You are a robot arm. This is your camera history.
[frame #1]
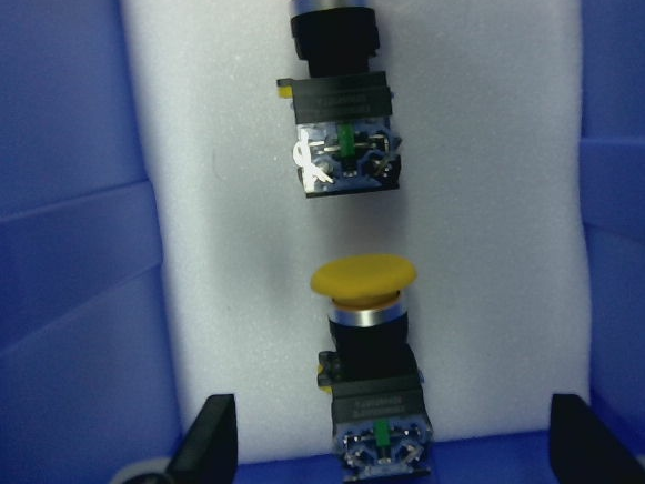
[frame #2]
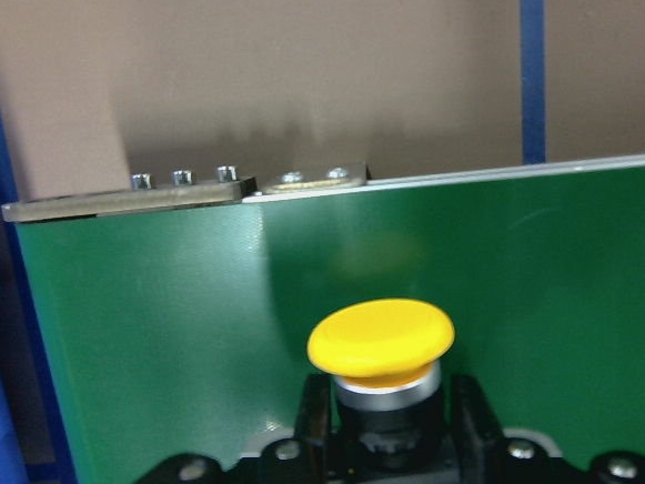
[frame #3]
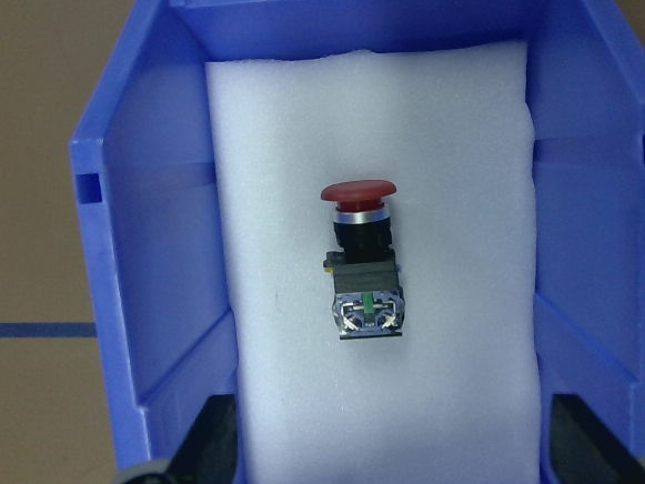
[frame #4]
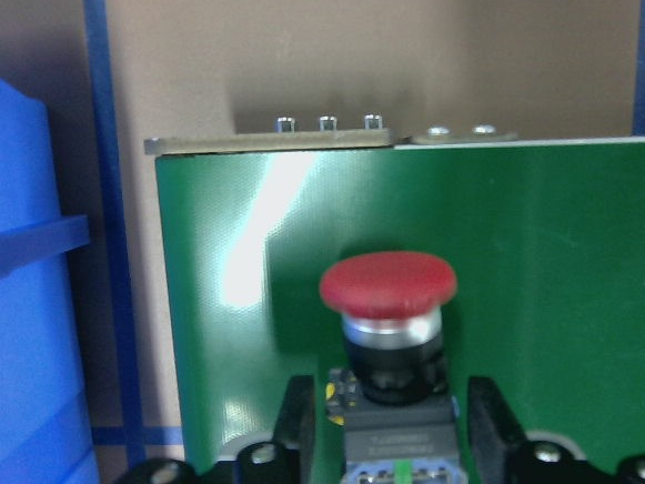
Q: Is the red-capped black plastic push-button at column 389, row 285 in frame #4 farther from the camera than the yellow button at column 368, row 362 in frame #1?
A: No
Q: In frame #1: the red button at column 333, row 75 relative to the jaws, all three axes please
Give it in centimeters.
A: 2.1 left, 10.3 up, 2.0 forward
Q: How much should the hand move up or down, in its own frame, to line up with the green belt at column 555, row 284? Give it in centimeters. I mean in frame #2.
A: 3.5 up
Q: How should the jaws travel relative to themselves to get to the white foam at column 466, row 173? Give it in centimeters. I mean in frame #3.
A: 4.4 right, 6.9 up, 12.2 forward
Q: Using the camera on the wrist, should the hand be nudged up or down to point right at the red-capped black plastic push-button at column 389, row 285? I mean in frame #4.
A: up
